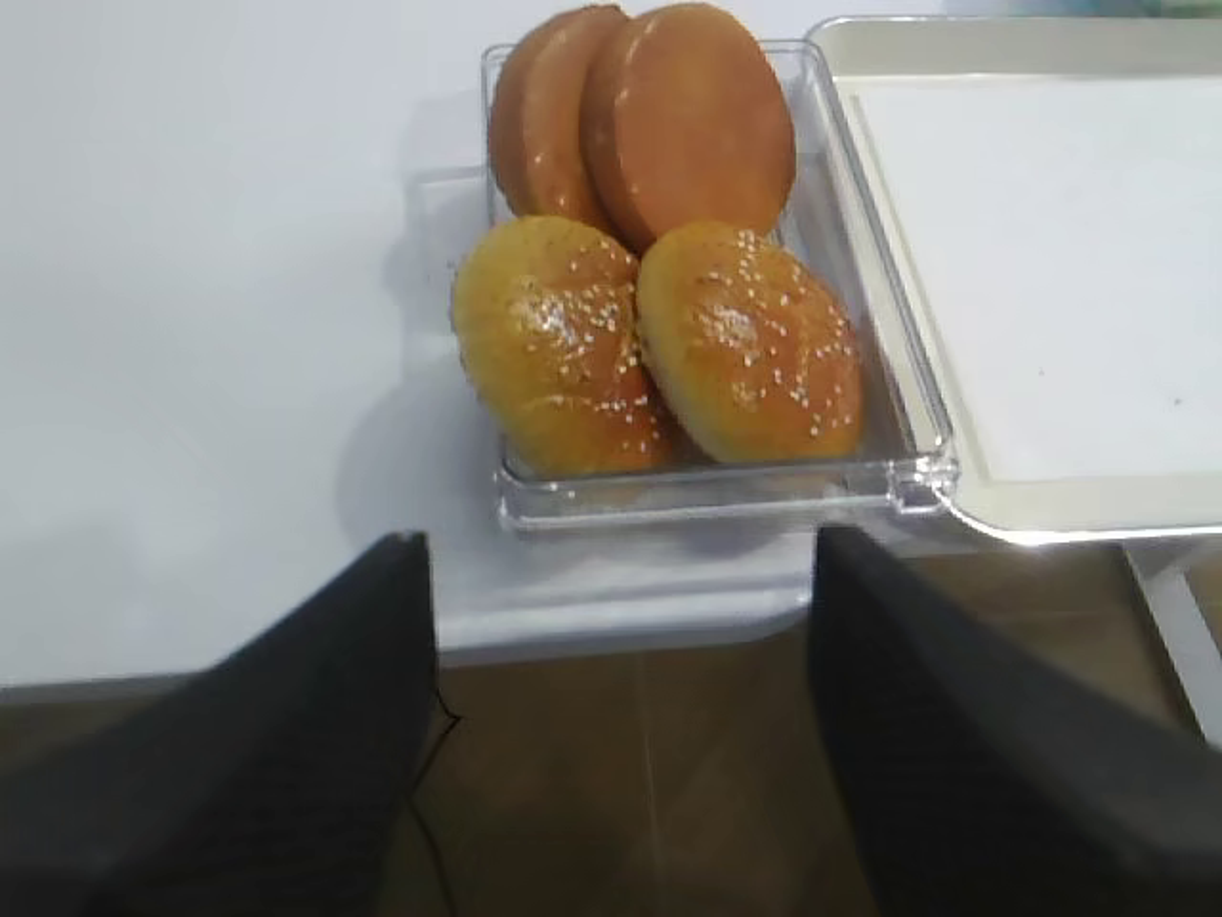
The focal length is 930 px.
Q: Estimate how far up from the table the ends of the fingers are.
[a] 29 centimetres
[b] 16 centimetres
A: b
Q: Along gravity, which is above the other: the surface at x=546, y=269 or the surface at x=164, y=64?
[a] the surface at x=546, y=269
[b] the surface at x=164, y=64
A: a
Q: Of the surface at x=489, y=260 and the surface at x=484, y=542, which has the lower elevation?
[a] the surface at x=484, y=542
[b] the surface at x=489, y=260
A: a
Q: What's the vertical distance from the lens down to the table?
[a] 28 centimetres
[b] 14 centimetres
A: a
